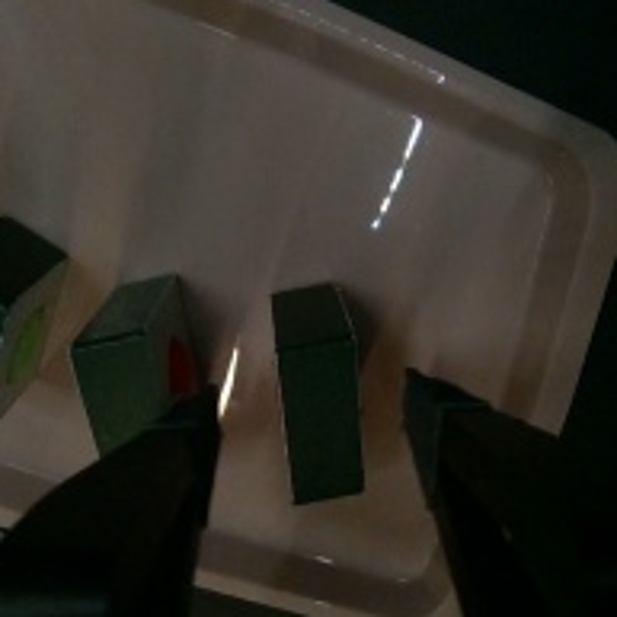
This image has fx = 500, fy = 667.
Query: the depth at the pink tray near (x=513, y=158)? No need to be exact.
Result: 16 cm.
Query: At what distance from the camera does the spot at (x=14, y=599) appear? No need to be exact.
Result: 7 cm.
Query: Need depth of the spot at (x=212, y=250) from the camera. No need to be exact.
Result: 16 cm.
Query: how far is the spot at (x=43, y=535) from the pink tray near (x=513, y=158) in real life
No need to be exact.
Result: 15 cm.
